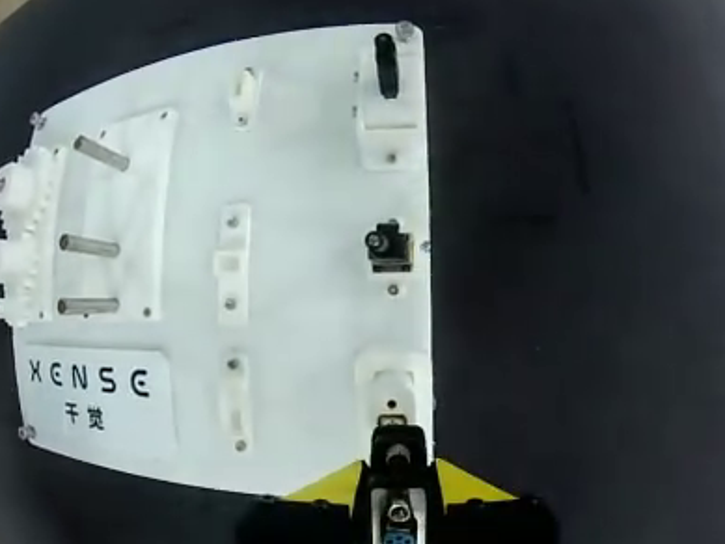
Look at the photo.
How far away does the spot at pixel column 522, row 360 sit from the point where this was shot in centimeters? Roughly is fine.
18 cm
What's the depth of the spot at pixel column 638, row 492 in this frame in centimeters? Roughly is fine.
17 cm
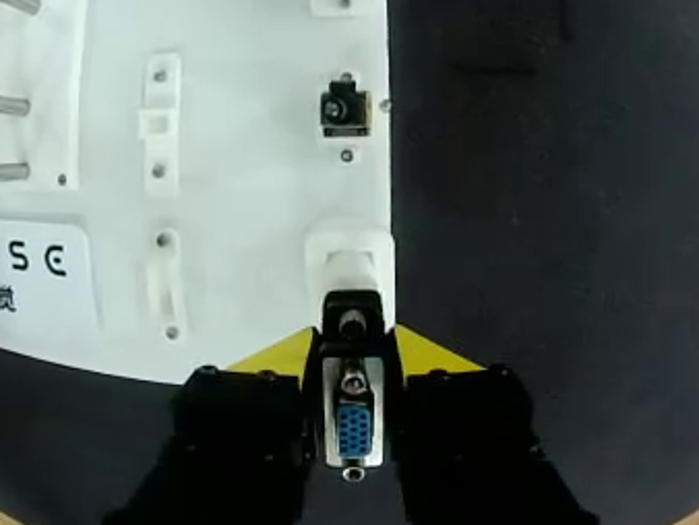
How far away does the spot at pixel column 193, row 199 sit from the point where this was shot in centimeters? Roughly is fine.
17 cm
What's the depth of the spot at pixel column 104, row 455 in this frame in centimeters? Roughly is fine.
21 cm
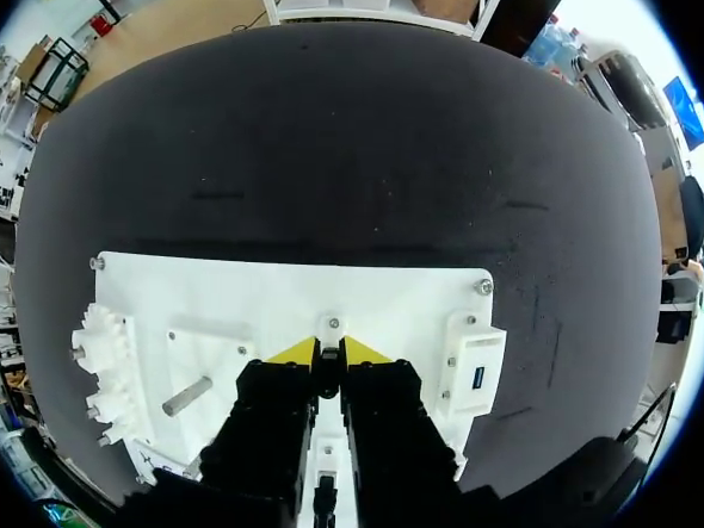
How far away does the spot at pixel column 383, row 167 sit from the point where this was shot in centimeters? Roughly is fine.
15 cm
What's the depth of the spot at pixel column 230, row 47 in this frame in centimeters? Roughly is fine.
15 cm
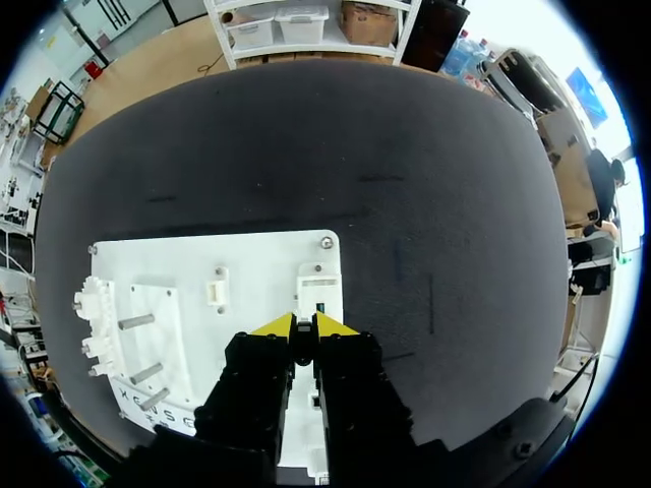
How far away does the spot at pixel column 218, row 133 sit from the point where this was shot in centimeters? Roughly is fine.
19 cm
What's the depth of the spot at pixel column 440, row 183 in this frame in centimeters? Roughly is fine.
18 cm
